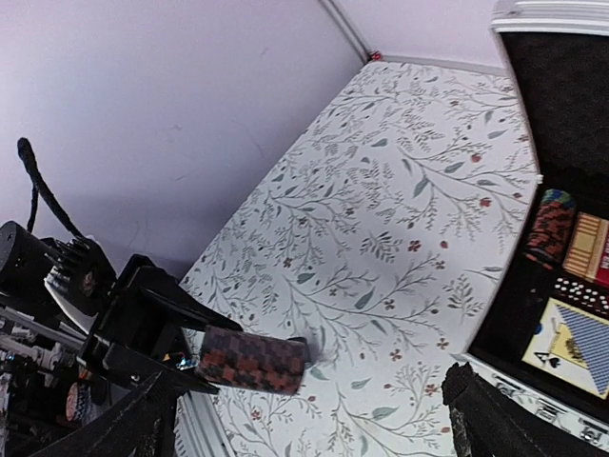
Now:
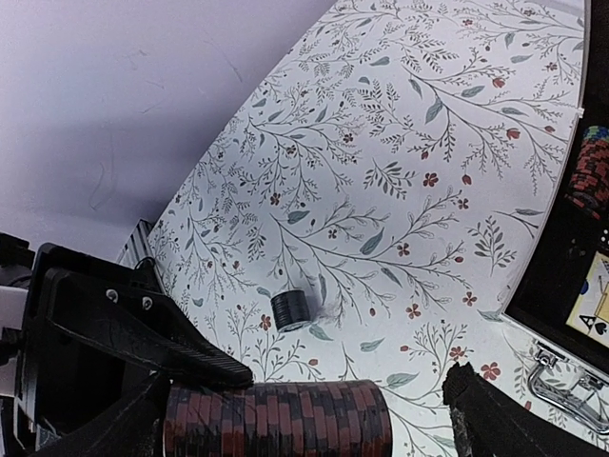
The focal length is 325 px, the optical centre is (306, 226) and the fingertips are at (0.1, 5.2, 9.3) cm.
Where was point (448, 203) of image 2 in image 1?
[428, 265]
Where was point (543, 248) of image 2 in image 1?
[503, 297]
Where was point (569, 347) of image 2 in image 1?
[524, 380]
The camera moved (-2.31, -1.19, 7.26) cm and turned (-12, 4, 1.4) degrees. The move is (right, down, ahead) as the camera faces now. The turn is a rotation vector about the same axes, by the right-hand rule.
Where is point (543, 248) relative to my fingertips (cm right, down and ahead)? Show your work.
Same point in image 1: (503, 297)
Lens distortion: too large to triangulate
Depth by eye ≈ 21.2 cm
Right of the camera ≈ 19.1 cm
Down from the camera ≈ 1.8 cm
Offset = (right, down, depth) − fingertips = (19.1, 1.8, 21.2) − (0.1, 5.2, 9.3) = (19.0, -3.4, 11.9) cm
Between the fingers? no
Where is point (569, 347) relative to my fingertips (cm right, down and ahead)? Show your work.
Same point in image 1: (524, 380)
Lens distortion: too large to triangulate
Depth by eye ≈ 17.4 cm
Right of the camera ≈ 19.6 cm
Down from the camera ≈ 9.0 cm
Offset = (right, down, depth) − fingertips = (19.6, 9.0, 17.4) − (0.1, 5.2, 9.3) = (19.5, 3.8, 8.1) cm
Between the fingers? no
